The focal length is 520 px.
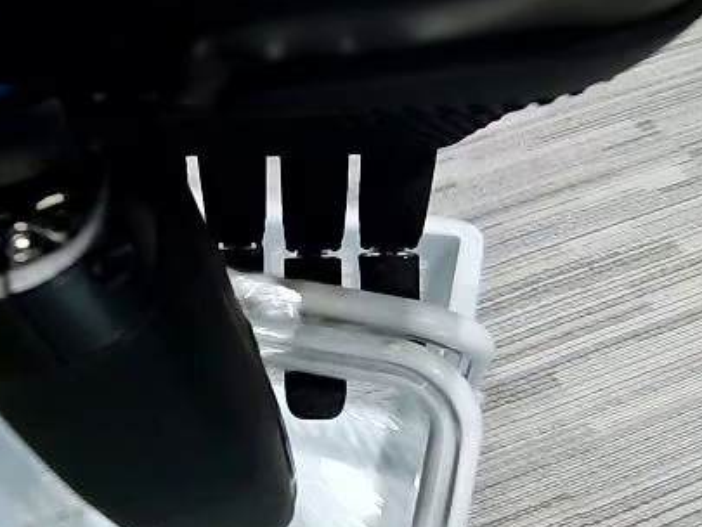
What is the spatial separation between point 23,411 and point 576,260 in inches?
33.53

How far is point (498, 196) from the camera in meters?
0.907

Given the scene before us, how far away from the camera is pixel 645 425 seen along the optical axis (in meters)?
0.673

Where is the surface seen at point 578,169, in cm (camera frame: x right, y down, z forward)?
(36.4, -15.0, 93.9)

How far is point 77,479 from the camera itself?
63mm

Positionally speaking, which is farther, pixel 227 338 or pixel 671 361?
pixel 671 361

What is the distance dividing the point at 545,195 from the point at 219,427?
2.976ft

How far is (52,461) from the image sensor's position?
0.200 ft

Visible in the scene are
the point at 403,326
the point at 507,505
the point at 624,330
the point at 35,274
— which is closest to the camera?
the point at 35,274

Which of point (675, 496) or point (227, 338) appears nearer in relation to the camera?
point (227, 338)

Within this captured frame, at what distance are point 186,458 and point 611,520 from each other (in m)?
0.672

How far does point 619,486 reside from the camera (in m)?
0.627

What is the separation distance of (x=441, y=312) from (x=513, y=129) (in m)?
0.942

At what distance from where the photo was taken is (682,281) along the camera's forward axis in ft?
2.622

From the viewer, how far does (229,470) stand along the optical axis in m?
0.073

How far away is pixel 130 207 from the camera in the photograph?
54 mm

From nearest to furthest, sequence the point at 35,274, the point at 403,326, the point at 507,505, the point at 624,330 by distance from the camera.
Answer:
the point at 35,274, the point at 403,326, the point at 507,505, the point at 624,330

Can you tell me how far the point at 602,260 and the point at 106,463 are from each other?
0.857 meters

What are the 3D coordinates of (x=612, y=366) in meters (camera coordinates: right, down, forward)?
(0.333, 0.136, 0.720)

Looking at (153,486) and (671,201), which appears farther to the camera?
(671,201)

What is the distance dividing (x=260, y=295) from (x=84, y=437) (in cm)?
6.1

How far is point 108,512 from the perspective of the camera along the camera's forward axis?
0.067m

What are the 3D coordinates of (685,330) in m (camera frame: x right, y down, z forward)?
(0.434, 0.092, 0.753)
